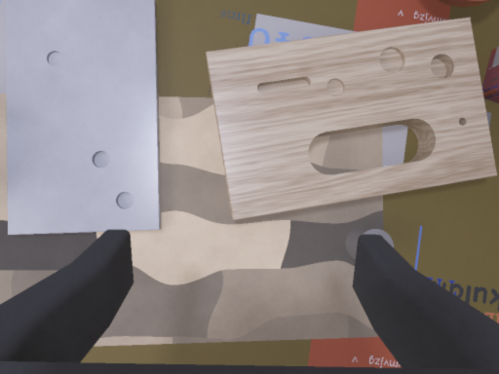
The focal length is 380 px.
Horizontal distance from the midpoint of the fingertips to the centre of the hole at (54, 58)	7.5 inches
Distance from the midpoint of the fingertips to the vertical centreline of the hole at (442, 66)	8.4 inches
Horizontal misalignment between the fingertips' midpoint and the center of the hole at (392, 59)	7.2 inches
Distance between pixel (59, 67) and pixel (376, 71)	9.8 inches
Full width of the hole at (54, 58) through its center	0.5 inches
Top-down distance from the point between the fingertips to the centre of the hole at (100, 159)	4.5 inches
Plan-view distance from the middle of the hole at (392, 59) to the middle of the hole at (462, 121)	3.0 inches
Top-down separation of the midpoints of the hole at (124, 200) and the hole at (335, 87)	7.3 inches
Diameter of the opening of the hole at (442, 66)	0.8 inches
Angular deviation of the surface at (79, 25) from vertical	90 degrees
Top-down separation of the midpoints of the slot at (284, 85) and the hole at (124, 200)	6.0 inches
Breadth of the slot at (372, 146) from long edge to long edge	1.3 inches
